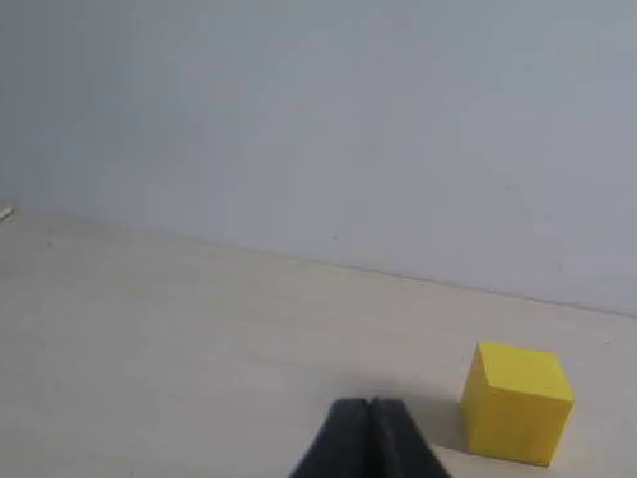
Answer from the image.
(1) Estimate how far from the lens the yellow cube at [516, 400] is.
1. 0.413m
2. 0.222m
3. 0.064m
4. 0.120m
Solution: 1. 0.413m
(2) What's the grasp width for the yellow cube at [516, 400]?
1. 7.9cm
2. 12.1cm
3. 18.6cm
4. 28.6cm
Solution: 1. 7.9cm
